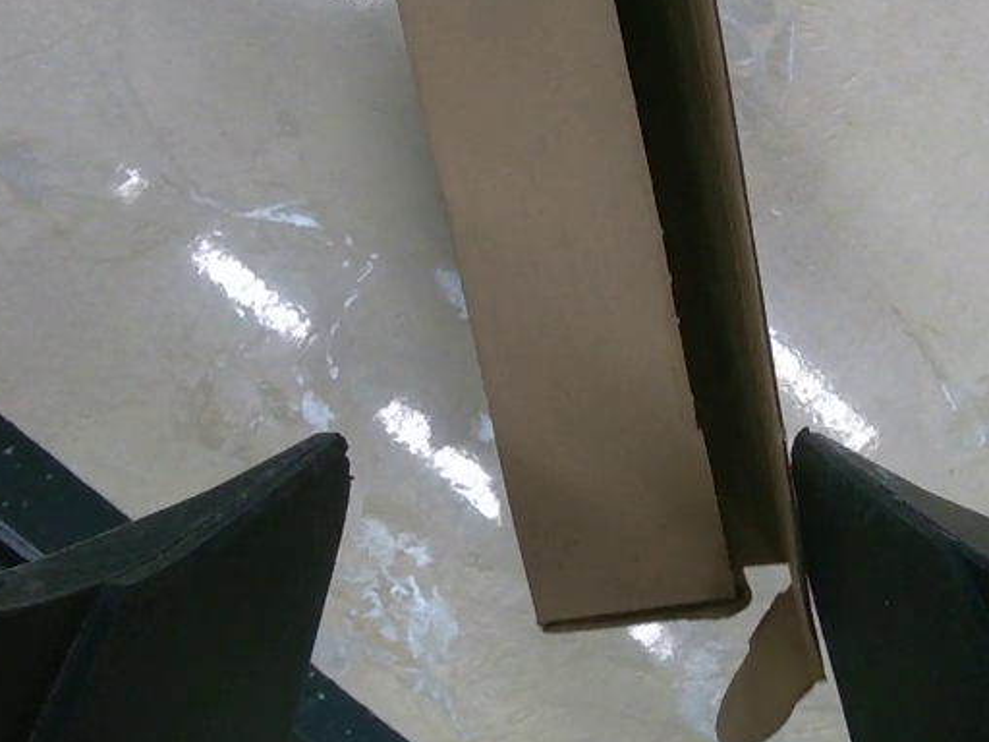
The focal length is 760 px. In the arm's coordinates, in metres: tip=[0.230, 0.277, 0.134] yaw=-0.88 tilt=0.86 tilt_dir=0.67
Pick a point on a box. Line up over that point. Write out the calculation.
Box: pixel (561, 6)
Going straight down, the gripper lands at: (563, 432)
Error right in the image: about -0.001 m
Error up in the image: about 0.094 m
Image right, in the arm's axes = (cos(yaw), sin(yaw)) = (cos(-0.88), sin(-0.88)) = (0.637, -0.771)
Image up, in the arm's axes = (-sin(yaw), cos(yaw)) = (0.771, 0.637)
Move = error right * image right + error up * image up = -0.001 * (0.637, -0.771) + 0.094 * (0.771, 0.637) = (0.072, 0.061) m
Target = tip + move = (0.230, 0.277) + (0.072, 0.061) = (0.302, 0.338) m
Distance to move = sqrt(0.072^2 + 0.061^2) = 0.094 m
Lined up already (within 0.02 m)? 0.094 >= 0.02, so no
